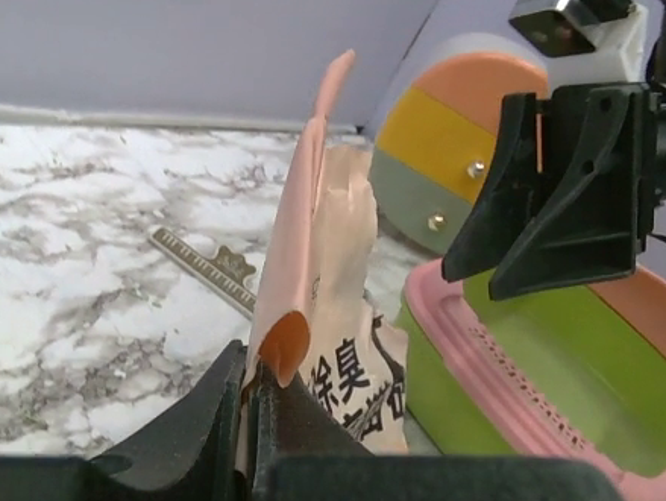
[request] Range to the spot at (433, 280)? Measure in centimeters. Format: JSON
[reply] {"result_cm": 51.3}
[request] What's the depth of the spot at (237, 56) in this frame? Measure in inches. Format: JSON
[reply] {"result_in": 29.7}
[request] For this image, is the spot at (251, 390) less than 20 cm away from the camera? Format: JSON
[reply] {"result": true}
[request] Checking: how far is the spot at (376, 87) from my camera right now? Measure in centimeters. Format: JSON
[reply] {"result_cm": 100.6}
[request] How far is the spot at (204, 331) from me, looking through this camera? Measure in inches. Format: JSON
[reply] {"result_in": 18.6}
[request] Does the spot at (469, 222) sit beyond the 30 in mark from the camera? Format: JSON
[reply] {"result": false}
